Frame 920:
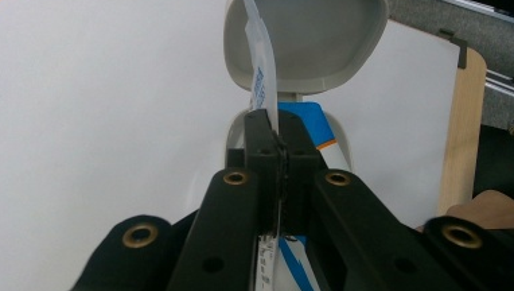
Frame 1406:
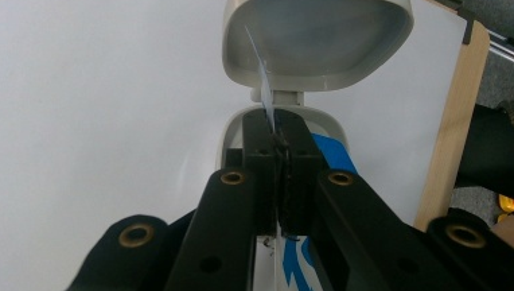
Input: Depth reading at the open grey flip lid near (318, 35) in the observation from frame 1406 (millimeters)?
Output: 125
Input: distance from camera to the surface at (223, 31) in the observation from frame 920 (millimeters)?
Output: 124
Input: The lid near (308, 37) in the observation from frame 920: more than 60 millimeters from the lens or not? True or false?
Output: True
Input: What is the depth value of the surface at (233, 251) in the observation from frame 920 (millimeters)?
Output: 55
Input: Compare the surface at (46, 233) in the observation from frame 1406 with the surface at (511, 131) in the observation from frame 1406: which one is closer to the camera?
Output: surface at (46, 233) in the observation from frame 1406
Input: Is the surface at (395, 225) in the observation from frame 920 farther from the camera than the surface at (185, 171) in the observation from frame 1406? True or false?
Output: False
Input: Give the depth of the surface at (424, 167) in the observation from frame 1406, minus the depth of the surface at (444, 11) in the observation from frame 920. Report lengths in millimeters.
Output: -931
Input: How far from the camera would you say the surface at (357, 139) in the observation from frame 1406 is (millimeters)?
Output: 281
